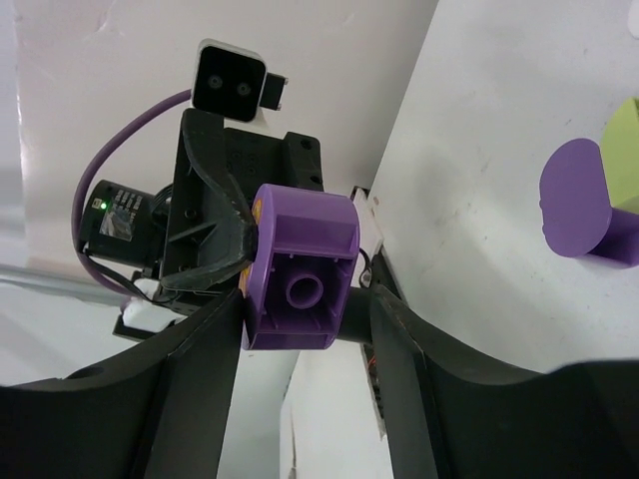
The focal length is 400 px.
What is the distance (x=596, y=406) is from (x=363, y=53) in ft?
2.169

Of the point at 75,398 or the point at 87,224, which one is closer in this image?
the point at 75,398

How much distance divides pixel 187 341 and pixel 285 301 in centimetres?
5.8

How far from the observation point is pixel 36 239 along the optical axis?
701 millimetres

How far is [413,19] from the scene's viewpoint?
595 mm

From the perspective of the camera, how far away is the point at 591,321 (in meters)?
0.198

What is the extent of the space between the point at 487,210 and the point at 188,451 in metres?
0.278

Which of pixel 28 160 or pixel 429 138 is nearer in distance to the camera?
pixel 429 138

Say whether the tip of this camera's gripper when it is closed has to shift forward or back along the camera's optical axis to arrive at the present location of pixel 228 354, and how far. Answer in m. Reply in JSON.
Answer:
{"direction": "back", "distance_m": 0.024}

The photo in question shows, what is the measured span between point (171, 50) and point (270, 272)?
1.882 feet

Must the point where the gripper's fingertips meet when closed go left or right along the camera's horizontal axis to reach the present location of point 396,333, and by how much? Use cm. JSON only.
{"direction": "right", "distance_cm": 2.5}

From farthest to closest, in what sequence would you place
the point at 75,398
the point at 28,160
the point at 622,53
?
the point at 28,160 > the point at 622,53 > the point at 75,398

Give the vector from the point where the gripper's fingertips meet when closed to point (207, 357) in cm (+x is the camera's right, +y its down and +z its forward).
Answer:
(-2.5, 1.1, -4.6)

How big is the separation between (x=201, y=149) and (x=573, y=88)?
226mm

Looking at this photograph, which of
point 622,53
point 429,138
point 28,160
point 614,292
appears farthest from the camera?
point 28,160

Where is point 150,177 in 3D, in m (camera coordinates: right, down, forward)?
(-0.292, -0.112, 0.671)

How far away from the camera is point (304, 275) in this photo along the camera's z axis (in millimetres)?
137

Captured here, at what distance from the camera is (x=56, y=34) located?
0.559m

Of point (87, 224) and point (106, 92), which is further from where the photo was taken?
point (106, 92)

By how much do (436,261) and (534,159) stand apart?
13.3 cm

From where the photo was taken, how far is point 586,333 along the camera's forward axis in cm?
19.9

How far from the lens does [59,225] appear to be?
0.697 m

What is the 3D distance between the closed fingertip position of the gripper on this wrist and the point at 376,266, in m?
0.359

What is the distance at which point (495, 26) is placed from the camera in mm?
345

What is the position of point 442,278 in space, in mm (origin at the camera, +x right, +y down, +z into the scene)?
(108, 32, 351)

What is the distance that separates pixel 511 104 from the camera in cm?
29.9

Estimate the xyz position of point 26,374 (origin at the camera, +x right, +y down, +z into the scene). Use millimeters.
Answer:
(-669, 300, 884)
